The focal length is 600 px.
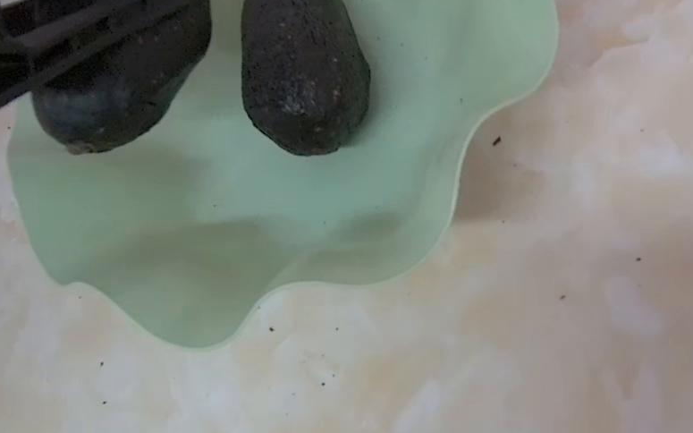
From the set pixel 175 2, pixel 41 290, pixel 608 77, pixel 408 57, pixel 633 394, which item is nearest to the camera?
pixel 633 394

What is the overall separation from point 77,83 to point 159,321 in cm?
7.3

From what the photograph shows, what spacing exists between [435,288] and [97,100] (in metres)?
0.130

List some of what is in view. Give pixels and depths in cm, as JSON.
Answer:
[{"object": "dark bumpy avocado", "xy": [121, 97], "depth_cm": 20.9}, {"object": "bowl", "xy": [261, 235], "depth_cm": 27.9}]

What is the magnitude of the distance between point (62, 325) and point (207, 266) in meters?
0.110

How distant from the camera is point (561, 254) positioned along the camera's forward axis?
0.222 metres

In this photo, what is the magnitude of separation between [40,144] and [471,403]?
0.201 metres

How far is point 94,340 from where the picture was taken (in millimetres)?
310

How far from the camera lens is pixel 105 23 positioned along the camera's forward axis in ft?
0.649

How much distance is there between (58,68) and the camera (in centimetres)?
18.2

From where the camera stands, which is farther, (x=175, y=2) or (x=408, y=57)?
(x=408, y=57)

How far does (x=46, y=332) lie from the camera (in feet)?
1.067

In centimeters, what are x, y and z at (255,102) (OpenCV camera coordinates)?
(-3.3, -4.1, 25.7)

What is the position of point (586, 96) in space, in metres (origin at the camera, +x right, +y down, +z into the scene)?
(0.101, -0.047, 0.241)

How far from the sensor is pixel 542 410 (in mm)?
205

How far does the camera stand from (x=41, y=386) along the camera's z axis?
314 millimetres

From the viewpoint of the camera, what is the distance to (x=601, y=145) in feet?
0.756
